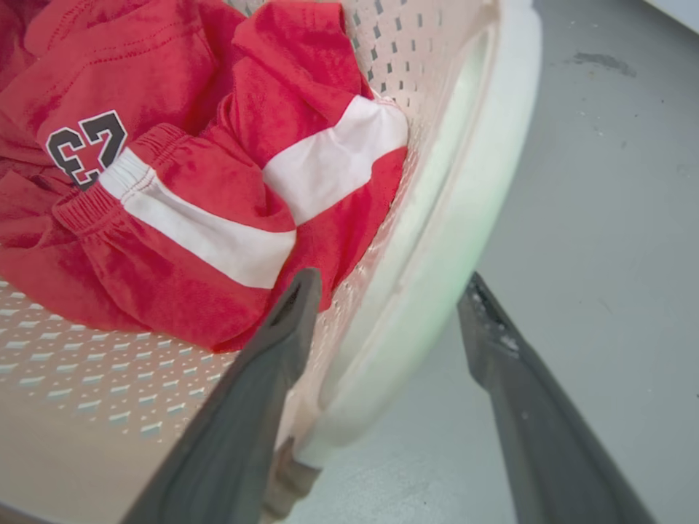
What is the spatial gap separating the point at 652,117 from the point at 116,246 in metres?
0.361

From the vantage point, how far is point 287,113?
0.206m

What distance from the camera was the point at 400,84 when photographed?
0.198m

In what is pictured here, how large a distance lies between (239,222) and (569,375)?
0.782ft

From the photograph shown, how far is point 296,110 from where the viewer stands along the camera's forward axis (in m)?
0.207

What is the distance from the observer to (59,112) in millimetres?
184

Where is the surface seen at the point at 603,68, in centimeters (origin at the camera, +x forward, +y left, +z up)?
(24.3, -18.7, 14.3)

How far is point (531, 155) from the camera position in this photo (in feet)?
0.803

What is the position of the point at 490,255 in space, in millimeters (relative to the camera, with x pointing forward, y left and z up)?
(245, -99, 5)

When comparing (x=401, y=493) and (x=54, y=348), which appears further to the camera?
(x=401, y=493)

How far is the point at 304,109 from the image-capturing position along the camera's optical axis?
20.9 cm

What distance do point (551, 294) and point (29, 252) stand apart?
316 mm

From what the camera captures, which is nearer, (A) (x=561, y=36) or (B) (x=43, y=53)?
(B) (x=43, y=53)

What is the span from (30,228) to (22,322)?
0.182 ft

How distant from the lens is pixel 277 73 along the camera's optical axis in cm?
20.0

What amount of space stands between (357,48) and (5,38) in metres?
0.189

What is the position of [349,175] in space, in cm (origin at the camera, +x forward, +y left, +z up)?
(21.8, 0.0, 5.3)

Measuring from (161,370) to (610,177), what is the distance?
311mm

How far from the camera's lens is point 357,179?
0.716 feet

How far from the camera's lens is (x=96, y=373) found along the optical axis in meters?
0.171
